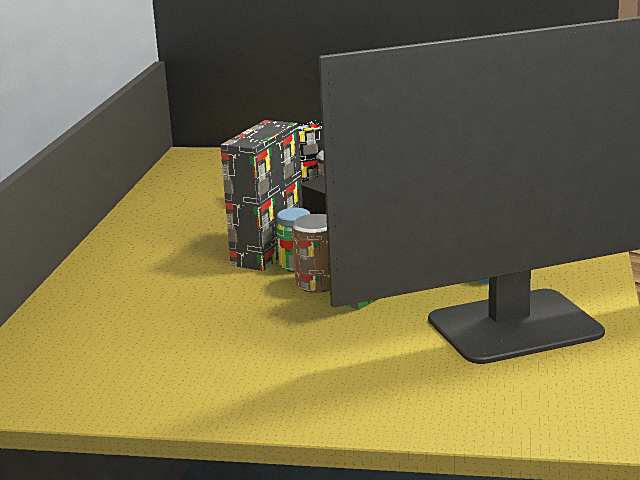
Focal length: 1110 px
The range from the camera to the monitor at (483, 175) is 1.52 metres.
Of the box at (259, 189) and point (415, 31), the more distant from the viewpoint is point (415, 31).
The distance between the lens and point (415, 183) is 1.49 metres.
